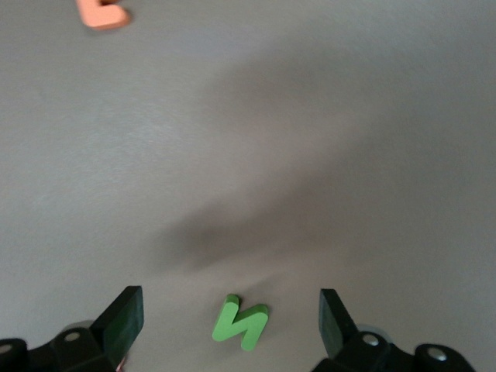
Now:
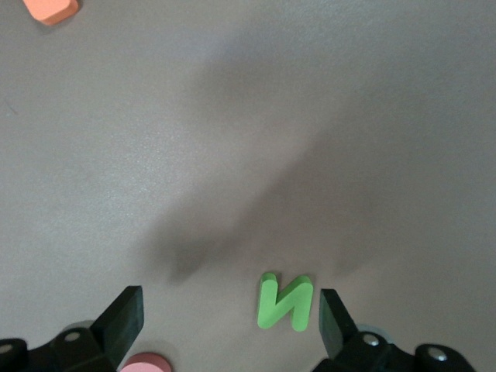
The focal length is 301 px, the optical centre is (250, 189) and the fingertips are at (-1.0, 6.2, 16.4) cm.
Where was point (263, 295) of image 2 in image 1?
[222, 314]
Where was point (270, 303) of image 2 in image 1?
[228, 322]
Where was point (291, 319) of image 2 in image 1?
[241, 339]
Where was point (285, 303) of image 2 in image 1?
[240, 325]
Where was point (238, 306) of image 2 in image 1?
[199, 316]
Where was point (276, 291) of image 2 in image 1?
[235, 313]
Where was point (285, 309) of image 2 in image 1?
[239, 330]
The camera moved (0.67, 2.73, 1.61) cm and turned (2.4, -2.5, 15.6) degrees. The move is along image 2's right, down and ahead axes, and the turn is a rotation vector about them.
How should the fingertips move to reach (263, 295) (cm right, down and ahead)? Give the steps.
Match in image 1: (222, 314)
Lens distortion: small
Without the rotation = (222, 314) rotated by (-2.4, 2.5, -15.6) degrees = (272, 330)
Parallax in y = 330 − 295 = 35 px
Pixels from centre = 330 − 189 = 141 px
Depth = (focal length × move down − pixels from centre × move ahead) / parallax = (301 × 2.73 − 141 × 1.61) / 35 = (821.73 − 227.01) / 35 = 594.72 / 35 = 17.0 cm
Right of the camera = (x − centre x) × depth / focal length = (263 − 250) × 17.0 / 301 = 0.7 cm
Down from the camera = (y − centre y) × depth / focal length = (295 − 189) × 17.0 / 301 = 6.0 cm
From the fingertips = (right, down, depth) − fingertips = (0.7, 6.0, 17.0) − (-1.0, 6.2, 16.4) = (1.7, -0.2, 0.6) cm
Would the fingertips close on that exact spot? maybe
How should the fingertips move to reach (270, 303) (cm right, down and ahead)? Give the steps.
Match in image 1: (228, 322)
Lens distortion: small
Without the rotation = (228, 322) rotated by (-2.4, 2.5, -15.6) degrees = (280, 337)
Parallax in y = 337 − 303 = 34 px
Pixels from centre = 337 − 189 = 148 px
Depth = (focal length × move down − pixels from centre × move ahead) / parallax = (301 × 2.73 − 148 × 1.61) / 34 = (821.73 − 238.28) / 34 = 583.45 / 34 = 17.2 cm
Right of the camera = (x − centre x) × depth / focal length = (270 − 250) × 17.2 / 301 = 1.1 cm
Down from the camera = (y − centre y) × depth / focal length = (303 − 189) × 17.2 / 301 = 6.5 cm
From the fingertips = (right, down, depth) − fingertips = (1.1, 6.5, 17.2) − (-1.0, 6.2, 16.4) = (2.1, 0.3, 0.8) cm
Would the fingertips close on that exact spot? maybe
